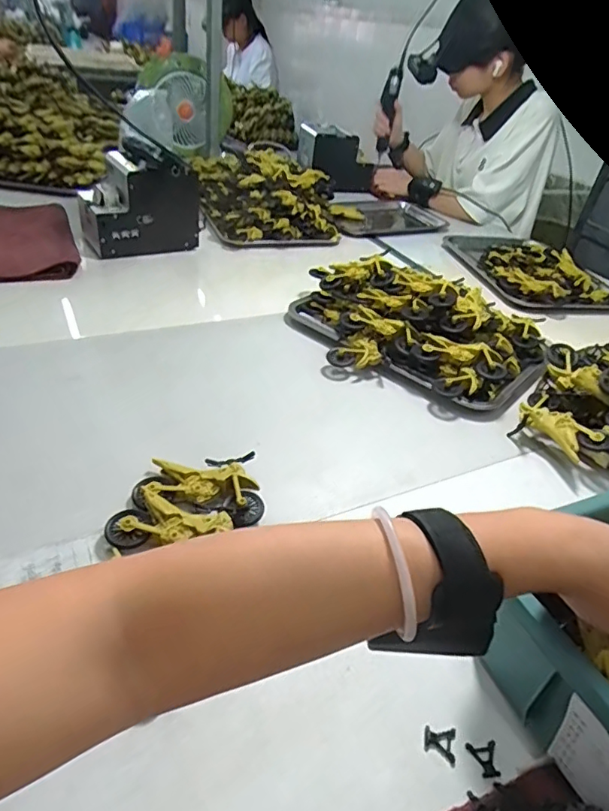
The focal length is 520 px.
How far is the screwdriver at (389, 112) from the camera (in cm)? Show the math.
Edge pixels: (398, 65), (379, 158)
Physical size across the line of sight ≈ 25.7 cm
Size in the image = sqrt((398 - 379)^2 + (158 - 65)^2) = 95 px
Depth = focal length * physical size / size in the image = 520 * 25.7 / 95 = 140.7 cm
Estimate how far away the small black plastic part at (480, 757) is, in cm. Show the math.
Edge pixels: (488, 741), (495, 778)
Physical size across the line of sight ≈ 2.5 cm
Size in the image = sqrt((495 - 488)^2 + (778 - 741)^2) = 38 px
Depth = focal length * physical size / size in the image = 520 * 2.5 / 38 = 34.2 cm
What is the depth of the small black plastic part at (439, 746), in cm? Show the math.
Edge pixels: (452, 727), (452, 767)
Physical size across the line of sight ≈ 2.7 cm
Size in the image = 767 - 727 = 40 px
Depth = focal length * physical size / size in the image = 520 * 2.7 / 40 = 35.1 cm
